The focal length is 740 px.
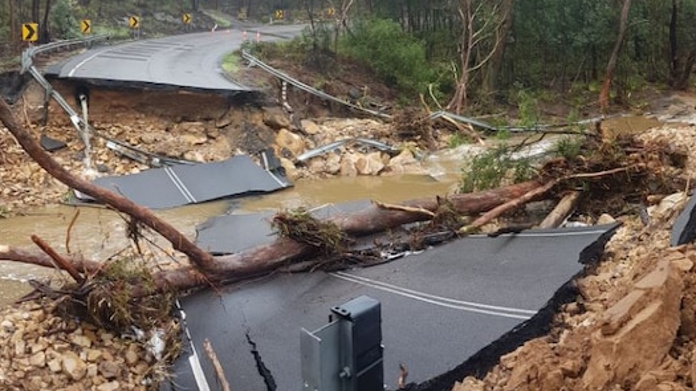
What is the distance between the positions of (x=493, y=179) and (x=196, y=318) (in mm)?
5458

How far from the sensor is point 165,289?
24.8 ft

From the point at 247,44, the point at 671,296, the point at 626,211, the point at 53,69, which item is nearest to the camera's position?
the point at 671,296

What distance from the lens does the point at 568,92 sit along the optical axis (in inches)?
1178

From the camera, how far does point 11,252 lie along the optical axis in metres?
7.49

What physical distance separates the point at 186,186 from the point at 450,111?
10.9m

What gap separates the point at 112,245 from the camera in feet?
40.4

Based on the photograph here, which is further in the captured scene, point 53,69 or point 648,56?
point 648,56

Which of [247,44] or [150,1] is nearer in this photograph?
[247,44]

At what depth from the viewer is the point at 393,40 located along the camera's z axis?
90.5ft

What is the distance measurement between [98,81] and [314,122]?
596cm

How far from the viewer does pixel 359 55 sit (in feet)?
91.1

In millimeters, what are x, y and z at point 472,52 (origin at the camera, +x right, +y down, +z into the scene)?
(5108, -5860, 29812)

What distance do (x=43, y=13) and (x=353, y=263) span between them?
27.9 metres

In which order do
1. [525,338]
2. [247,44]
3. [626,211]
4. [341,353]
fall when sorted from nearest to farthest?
[341,353]
[525,338]
[626,211]
[247,44]

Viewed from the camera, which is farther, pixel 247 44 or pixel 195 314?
pixel 247 44

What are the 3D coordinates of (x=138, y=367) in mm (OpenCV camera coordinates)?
(-1862, 1533, 6889)

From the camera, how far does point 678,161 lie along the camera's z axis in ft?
35.6

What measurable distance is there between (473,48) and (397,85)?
4.67 metres

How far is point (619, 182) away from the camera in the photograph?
987 cm

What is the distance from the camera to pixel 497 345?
5.75 m

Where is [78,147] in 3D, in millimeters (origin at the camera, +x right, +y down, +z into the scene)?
(-6378, -1156, 18092)

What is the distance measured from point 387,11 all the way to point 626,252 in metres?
28.0
